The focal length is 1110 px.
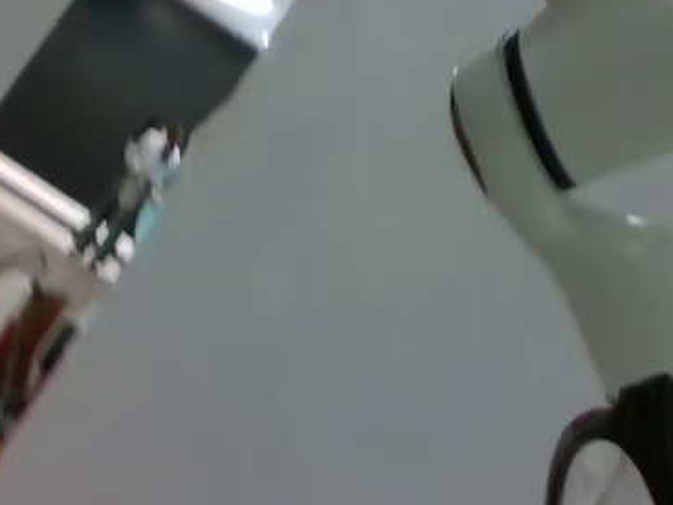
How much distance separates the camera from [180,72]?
345.1cm

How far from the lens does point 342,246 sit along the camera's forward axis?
0.789 m

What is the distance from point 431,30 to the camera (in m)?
0.792

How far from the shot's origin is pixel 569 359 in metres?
0.764

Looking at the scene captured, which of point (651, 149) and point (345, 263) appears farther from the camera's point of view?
point (345, 263)

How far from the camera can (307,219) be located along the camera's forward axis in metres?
0.794

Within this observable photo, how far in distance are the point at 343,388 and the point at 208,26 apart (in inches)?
110.73

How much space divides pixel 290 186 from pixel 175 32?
2780 mm

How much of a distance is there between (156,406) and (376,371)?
157 millimetres

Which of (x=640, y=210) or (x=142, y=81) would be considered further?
(x=142, y=81)

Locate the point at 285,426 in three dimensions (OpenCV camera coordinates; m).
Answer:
(-0.036, 0.122, 0.782)

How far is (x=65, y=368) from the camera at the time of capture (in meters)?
0.807

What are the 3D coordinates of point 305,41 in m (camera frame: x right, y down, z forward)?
(-0.023, -0.154, 0.808)

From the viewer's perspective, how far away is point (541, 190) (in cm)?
42.7

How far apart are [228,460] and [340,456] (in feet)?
0.257

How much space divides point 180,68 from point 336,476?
2.814m

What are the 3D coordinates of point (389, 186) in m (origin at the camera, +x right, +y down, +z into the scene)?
(0.038, -0.047, 0.788)

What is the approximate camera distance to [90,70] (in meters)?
3.515

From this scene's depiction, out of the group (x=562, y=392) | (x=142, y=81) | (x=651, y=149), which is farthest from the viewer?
(x=142, y=81)

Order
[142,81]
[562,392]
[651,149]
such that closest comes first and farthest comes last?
[651,149] < [562,392] < [142,81]

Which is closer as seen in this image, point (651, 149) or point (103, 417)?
point (651, 149)

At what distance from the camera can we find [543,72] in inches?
16.16

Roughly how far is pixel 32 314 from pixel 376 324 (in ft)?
4.880
